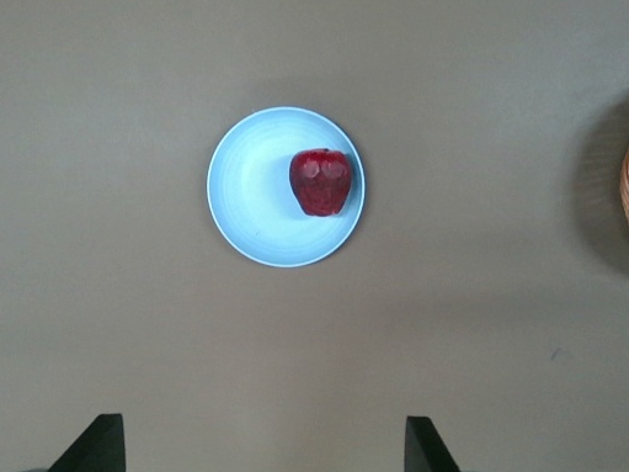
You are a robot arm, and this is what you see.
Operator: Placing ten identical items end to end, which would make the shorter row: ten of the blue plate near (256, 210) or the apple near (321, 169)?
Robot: The apple
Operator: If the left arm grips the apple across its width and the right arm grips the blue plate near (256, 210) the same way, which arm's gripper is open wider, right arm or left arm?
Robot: Right arm
